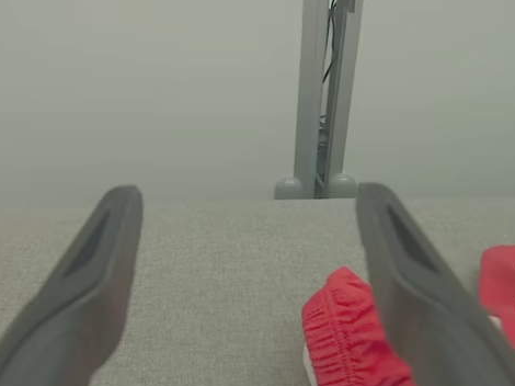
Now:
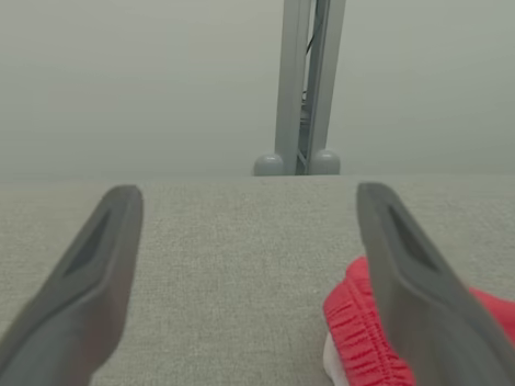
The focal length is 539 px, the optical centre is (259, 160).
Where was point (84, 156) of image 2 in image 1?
[117, 180]
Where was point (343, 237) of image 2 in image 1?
[353, 255]
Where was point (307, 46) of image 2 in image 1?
[324, 75]
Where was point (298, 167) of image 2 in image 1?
[316, 190]
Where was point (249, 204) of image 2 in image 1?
[269, 225]
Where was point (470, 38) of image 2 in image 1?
[478, 69]
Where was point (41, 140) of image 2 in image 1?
[77, 166]
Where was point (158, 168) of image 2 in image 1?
[185, 191]
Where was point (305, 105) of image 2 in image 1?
[322, 132]
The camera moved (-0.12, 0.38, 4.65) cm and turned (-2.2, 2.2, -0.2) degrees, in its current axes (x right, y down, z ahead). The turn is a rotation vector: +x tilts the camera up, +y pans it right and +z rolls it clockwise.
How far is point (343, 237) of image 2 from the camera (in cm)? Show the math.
In image 1: (353, 255)
Lens distortion: small
Without the rotation = (353, 255) rotated by (2.2, -2.2, 0.2) degrees = (331, 234)
Shift in x = 331 - 343 = -12 px
Pixels from centre = 331 - 259 = 72 px
Depth = (focal length * move right - pixels from centre * move ahead) / shift = (539 * (-0.12) - 72 * 4.65) / (-12) = (-64.68 - 334.8) / (-12) = -399.48 / (-12) = 33.3 cm
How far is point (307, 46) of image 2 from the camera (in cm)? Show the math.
In image 1: (324, 75)
Lens distortion: small
Without the rotation = (324, 75) rotated by (2.2, -2.2, 0.2) degrees = (304, 54)
Shift in y = 54 - 46 = 8 px, too small to triangulate
Estimated depth ~ 65.3 cm
